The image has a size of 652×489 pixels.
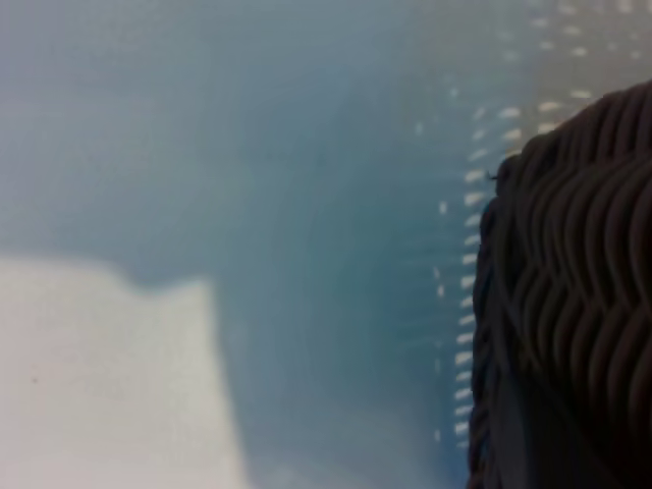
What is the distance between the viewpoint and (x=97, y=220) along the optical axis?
11.5 cm

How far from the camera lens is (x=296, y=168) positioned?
130 millimetres

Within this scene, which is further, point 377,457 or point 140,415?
point 377,457

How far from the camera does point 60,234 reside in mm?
113

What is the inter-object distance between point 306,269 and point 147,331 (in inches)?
1.61

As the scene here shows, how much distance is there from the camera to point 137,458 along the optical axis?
12.8cm

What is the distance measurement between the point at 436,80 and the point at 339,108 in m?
0.029

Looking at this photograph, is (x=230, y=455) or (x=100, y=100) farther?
(x=230, y=455)

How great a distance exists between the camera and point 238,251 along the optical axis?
128mm

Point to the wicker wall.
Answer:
[571,295]

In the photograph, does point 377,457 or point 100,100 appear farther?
point 377,457

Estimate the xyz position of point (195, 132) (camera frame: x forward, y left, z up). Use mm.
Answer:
(119, 31, 22)

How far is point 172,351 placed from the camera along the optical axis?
126mm

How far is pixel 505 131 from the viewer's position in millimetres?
152

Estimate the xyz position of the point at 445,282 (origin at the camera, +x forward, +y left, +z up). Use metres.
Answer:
(0.154, -0.033, -0.015)

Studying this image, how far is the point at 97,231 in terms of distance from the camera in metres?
0.115

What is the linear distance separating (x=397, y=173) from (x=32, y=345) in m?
0.095

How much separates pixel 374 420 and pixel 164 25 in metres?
0.117
